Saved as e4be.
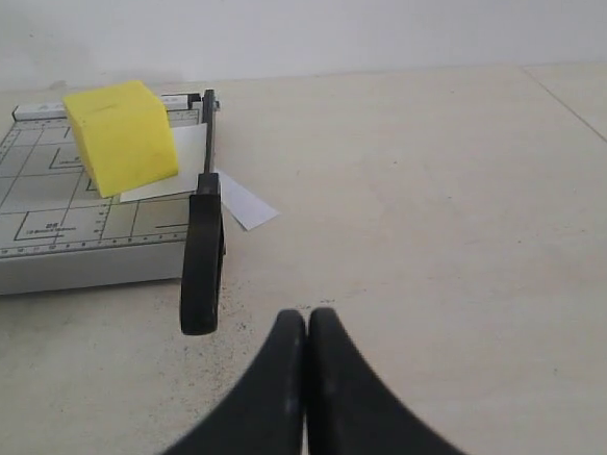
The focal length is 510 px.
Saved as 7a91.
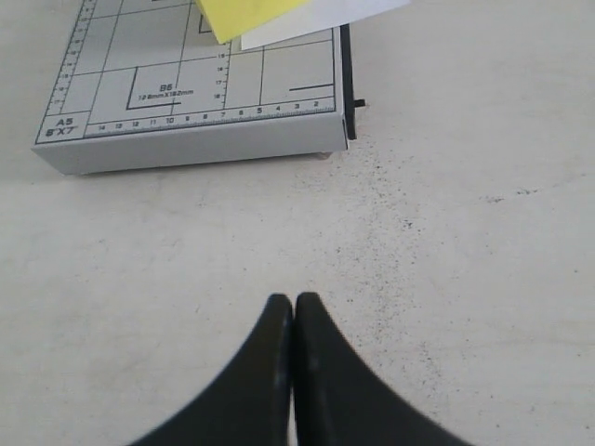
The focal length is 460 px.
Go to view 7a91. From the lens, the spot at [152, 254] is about 25.7 centimeters away.
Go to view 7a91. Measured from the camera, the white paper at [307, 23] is 26.7 centimeters away.
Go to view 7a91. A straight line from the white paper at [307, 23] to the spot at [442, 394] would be 20.6 centimeters long.
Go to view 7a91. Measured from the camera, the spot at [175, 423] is 6.4 centimeters away.
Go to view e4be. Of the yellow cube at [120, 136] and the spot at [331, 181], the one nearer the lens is the yellow cube at [120, 136].
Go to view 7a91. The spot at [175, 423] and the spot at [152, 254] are 20.4 centimeters apart.
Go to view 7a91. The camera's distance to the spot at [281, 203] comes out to 25.7 centimeters.
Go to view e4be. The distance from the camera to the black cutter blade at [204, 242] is 28.7 centimeters.
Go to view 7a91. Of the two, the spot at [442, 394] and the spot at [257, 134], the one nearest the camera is the spot at [442, 394].
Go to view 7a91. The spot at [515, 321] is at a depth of 20.4 centimeters.
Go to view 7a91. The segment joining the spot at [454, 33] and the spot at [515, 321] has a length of 18.1 centimeters.
